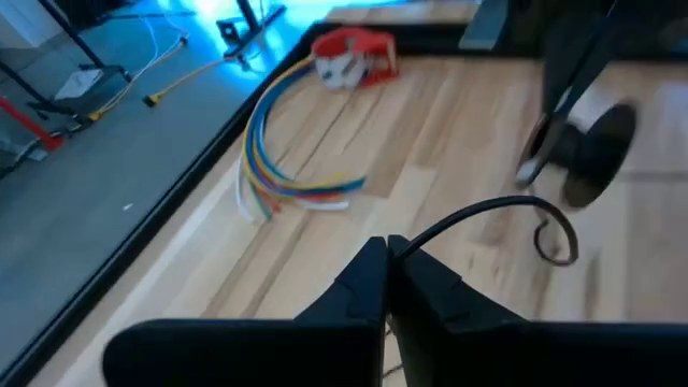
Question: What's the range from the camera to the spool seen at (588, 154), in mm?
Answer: Approximately 194 mm.

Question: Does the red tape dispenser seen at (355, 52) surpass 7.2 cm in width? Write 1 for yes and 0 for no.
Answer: 1

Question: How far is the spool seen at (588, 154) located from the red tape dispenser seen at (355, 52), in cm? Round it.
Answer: About 39 cm.

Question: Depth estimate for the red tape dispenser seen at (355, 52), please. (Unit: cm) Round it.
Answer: I'd estimate 51 cm.

